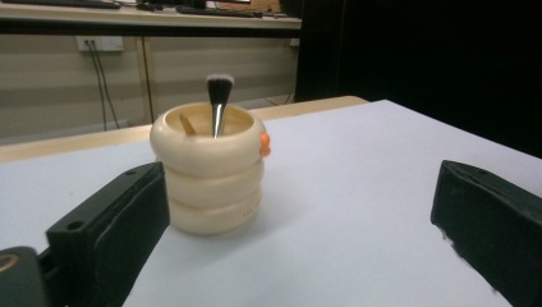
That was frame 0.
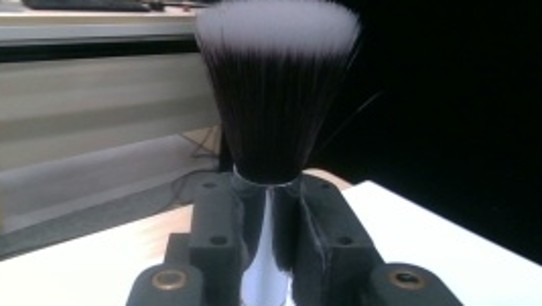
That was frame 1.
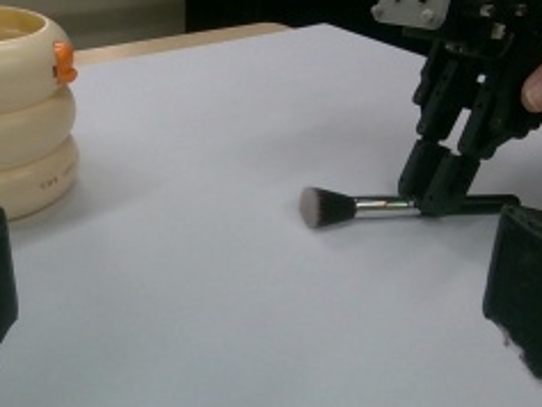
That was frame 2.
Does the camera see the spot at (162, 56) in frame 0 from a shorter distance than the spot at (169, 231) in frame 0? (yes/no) No
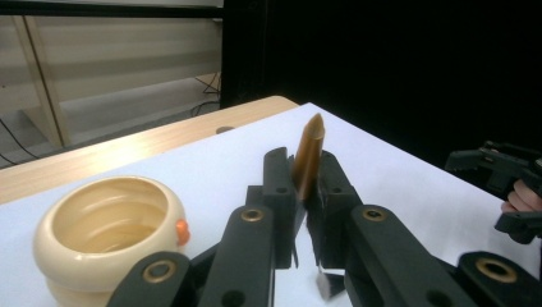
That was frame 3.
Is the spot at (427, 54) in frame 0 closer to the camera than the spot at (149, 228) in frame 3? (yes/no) No
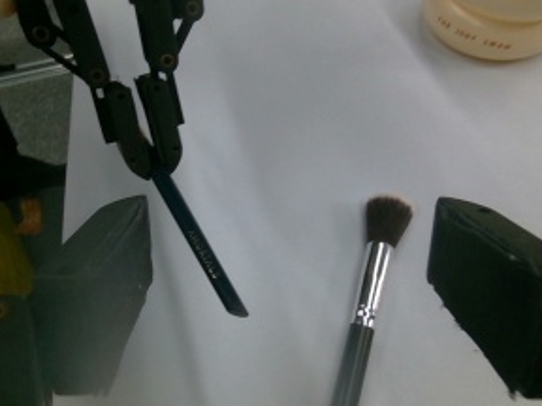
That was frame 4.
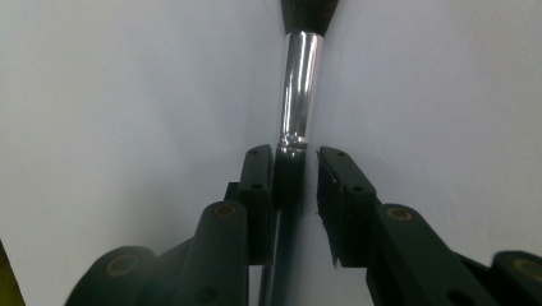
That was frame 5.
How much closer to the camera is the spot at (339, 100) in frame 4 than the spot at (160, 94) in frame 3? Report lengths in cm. 153.5cm
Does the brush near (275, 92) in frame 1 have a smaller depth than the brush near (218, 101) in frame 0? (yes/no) Yes
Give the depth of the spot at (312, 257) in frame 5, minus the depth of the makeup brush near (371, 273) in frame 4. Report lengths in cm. -9.9cm
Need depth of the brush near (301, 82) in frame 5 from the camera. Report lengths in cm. 10.1cm
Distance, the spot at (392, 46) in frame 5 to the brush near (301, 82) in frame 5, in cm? 3.8cm
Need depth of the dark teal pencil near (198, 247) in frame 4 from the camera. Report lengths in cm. 14.9cm
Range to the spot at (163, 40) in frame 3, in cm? 154.3cm
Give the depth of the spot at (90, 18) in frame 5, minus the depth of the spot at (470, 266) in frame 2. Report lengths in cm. -16.8cm
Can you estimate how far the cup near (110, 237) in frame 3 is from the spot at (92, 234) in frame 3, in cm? 1.6cm
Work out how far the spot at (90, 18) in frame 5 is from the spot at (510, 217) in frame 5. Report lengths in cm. 19.3cm
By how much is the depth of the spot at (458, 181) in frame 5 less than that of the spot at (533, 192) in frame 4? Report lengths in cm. 14.4cm
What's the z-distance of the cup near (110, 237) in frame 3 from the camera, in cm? 25.3cm
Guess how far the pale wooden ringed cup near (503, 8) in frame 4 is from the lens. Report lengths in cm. 26.3cm
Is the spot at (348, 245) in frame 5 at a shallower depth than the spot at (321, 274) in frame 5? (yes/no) Yes
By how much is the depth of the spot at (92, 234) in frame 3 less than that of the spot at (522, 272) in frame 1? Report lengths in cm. 30.7cm
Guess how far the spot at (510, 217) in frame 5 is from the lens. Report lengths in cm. 10.0cm
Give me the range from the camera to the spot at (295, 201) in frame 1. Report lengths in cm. 9.3cm
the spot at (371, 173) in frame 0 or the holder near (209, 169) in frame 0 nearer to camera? The holder near (209, 169) in frame 0
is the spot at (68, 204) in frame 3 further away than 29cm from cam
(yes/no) No
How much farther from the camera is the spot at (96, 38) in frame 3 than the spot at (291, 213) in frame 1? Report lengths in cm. 118.9cm
